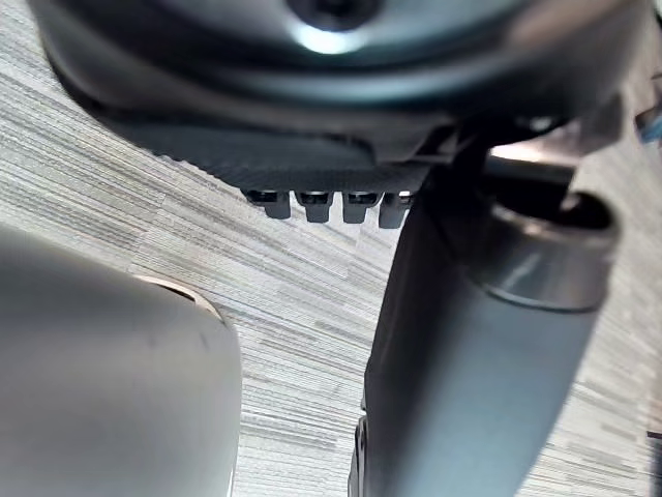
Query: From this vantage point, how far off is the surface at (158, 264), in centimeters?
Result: approx. 48.9 cm
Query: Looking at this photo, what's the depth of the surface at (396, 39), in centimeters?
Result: approx. 3.4 cm
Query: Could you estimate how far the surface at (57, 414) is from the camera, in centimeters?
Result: approx. 11.9 cm
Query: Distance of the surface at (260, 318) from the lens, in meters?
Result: approx. 0.562 m
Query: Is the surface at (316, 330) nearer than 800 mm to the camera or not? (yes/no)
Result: yes
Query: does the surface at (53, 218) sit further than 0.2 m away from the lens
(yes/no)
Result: yes
